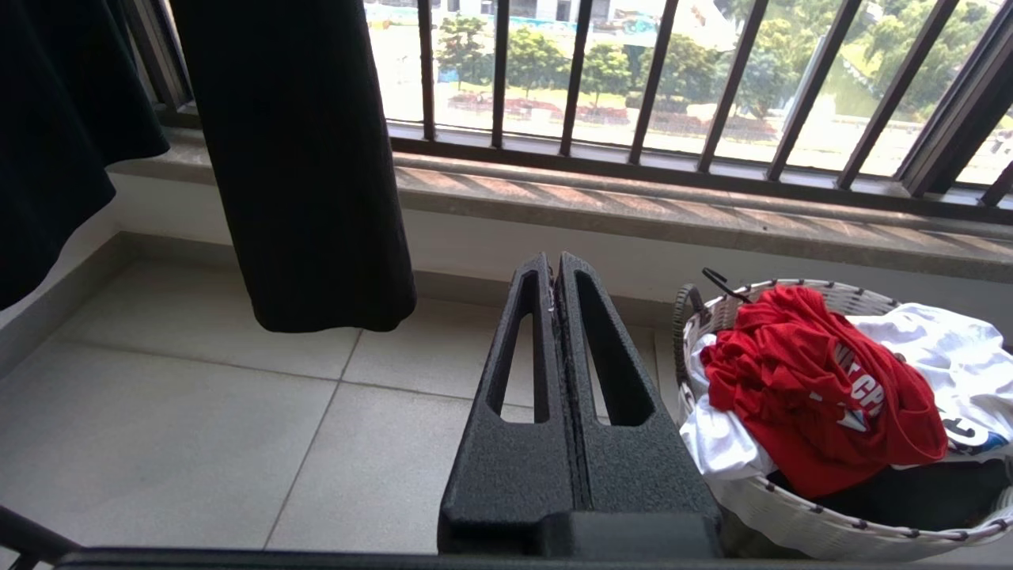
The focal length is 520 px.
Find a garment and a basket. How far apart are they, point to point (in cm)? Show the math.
Garment: at (828, 400), depth ≈ 52.8 cm
Basket: at (803, 527), depth ≈ 55.0 cm
Gap in the image plane ≈ 14.1 cm
Depth gap = 55.0 − 52.8 = 2.2 cm
Distance = √(gap in the image plane² + depth gap²) = √(14.1² + 2.2²) = 14.3 cm
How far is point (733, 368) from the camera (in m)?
0.592
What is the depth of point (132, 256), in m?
1.246
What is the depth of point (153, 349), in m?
1.052
